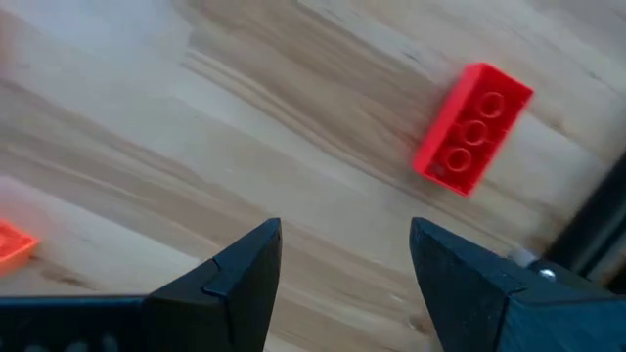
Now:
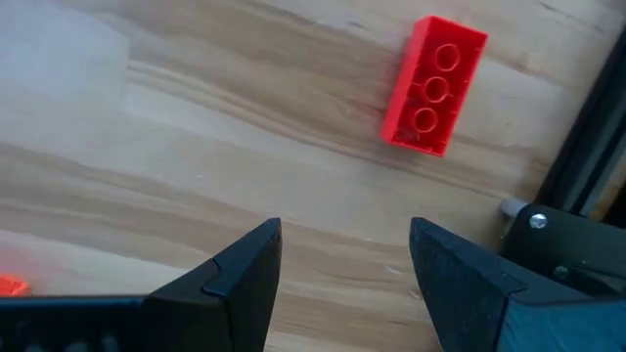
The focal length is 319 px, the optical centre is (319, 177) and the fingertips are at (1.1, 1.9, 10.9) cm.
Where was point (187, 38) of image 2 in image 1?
[247, 37]
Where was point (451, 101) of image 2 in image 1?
[487, 146]
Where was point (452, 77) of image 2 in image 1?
[492, 124]
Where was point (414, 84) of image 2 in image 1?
[455, 124]
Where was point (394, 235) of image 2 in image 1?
[401, 261]
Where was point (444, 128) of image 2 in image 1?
[475, 171]
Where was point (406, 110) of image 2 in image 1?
[443, 146]
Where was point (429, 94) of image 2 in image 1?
[467, 135]
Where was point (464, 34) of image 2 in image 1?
[512, 86]
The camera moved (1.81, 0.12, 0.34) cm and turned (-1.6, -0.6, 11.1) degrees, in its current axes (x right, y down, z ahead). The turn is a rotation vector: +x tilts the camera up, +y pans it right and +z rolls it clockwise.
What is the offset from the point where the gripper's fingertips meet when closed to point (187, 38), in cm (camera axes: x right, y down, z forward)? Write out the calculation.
Match in image 1: (247, 37)
Lens distortion: small
Corrected for the turn = (247, 37) rotated by (1.6, 0.6, -11.1) degrees = (223, 43)
Parallax in x = 223 − 187 = 36 px
Pixels from centre = 223 − 319 = -96 px
Depth = (focal length × move right − pixels from centre × move ahead) ÷ parallax = (319 × 1.81 − (-96) × 0.34) ÷ 36 = (577.39 − (-32.64)) ÷ 36 = 610.03 ÷ 36 = 16.9 cm
Right of the camera = (x − centre x) × depth ÷ focal length = (187 − 319) × 16.9 ÷ 319 = -7.0 cm
Down from the camera = (y − centre y) × depth ÷ focal length = (38 − 177) × 16.9 ÷ 319 = -7.4 cm
From the fingertips = (right, down, depth) − fingertips = (-7.0, -7.4, 16.9) − (1.1, 1.9, 10.9) = (-8.1, -9.3, 6.0) cm
Would the fingertips close on that exact spot? no
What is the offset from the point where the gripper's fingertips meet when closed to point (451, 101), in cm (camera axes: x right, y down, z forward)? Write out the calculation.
Match in image 1: (487, 146)
Lens distortion: small
Corrected for the turn = (487, 146) rotated by (1.6, 0.6, -11.1) degrees = (482, 104)
Parallax in x = 482 − 451 = 31 px
Pixels from centre = 482 − 319 = 163 px
Depth = (focal length × move right − pixels from centre × move ahead) ÷ parallax = (319 × 1.81 − 163 × 0.34) ÷ 31 = (577.39 − 55.42) ÷ 31 = 521.97 ÷ 31 = 16.8 cm
Right of the camera = (x − centre x) × depth ÷ focal length = (451 − 319) × 16.8 ÷ 319 = 7.0 cm
Down from the camera = (y − centre y) × depth ÷ focal length = (101 − 177) × 16.8 ÷ 319 = -4.0 cm
From the fingertips = (right, down, depth) − fingertips = (7.0, -4.0, 16.8) − (1.1, 1.9, 10.9) = (5.9, -5.9, 5.9) cm
Would the fingertips close on that exact spot? no
